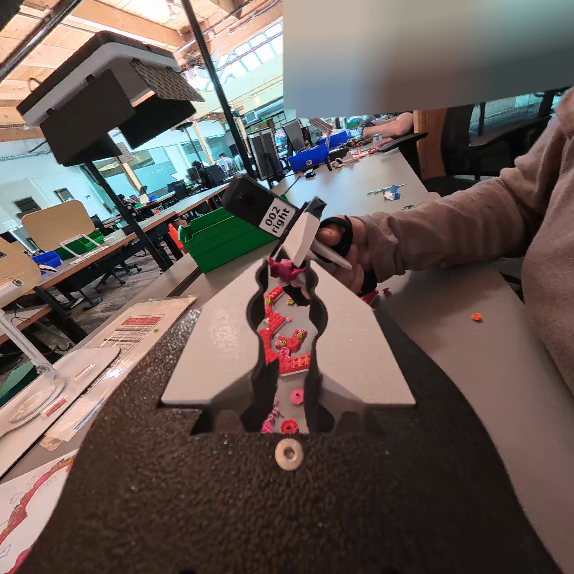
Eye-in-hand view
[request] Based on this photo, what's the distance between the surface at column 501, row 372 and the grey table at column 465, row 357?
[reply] About 26 millimeters apart.
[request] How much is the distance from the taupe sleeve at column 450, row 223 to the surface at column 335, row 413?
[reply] Somewhere around 295 millimeters.
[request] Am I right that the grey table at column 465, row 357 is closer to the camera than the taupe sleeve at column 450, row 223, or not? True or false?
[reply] true
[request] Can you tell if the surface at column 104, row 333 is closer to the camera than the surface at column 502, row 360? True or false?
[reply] false
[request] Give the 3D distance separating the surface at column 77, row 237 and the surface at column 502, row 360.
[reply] Approximately 2148 millimeters.
